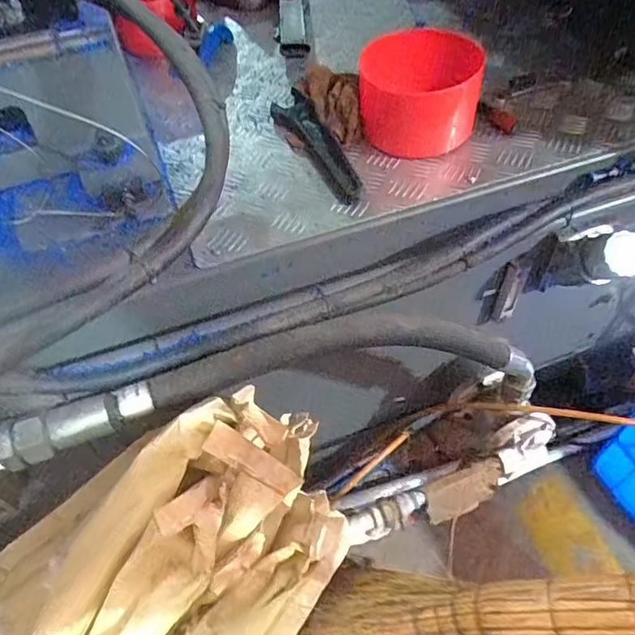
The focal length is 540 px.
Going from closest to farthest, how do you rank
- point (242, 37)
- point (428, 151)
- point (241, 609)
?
point (241, 609) < point (428, 151) < point (242, 37)

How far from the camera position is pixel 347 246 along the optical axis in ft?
2.36

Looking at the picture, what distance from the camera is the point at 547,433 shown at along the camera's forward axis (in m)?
1.04

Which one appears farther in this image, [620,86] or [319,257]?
[620,86]

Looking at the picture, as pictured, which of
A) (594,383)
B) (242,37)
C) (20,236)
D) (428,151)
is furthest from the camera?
(594,383)

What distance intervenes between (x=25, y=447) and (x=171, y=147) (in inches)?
19.29

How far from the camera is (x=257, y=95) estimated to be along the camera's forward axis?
3.060 feet

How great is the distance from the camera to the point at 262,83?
0.96 metres

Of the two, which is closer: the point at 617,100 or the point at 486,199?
the point at 486,199

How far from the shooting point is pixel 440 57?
2.886 feet

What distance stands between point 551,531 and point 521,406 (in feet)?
1.50

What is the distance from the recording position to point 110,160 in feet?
2.31

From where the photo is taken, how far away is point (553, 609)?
41.5 cm

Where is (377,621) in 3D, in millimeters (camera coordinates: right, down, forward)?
(53, 268, 472)

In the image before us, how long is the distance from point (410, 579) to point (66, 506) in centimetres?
59.5

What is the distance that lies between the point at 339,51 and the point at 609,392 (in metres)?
1.14

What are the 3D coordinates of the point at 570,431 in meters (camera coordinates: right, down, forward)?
(0.641, 0.288, 1.357)

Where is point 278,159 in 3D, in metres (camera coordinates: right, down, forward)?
(-0.059, -0.237, 0.806)

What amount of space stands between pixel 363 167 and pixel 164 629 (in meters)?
0.61

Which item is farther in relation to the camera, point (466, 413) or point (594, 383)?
point (594, 383)

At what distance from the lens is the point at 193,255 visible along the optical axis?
0.69m

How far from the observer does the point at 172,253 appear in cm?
50.4

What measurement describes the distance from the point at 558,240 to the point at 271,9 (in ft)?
2.28
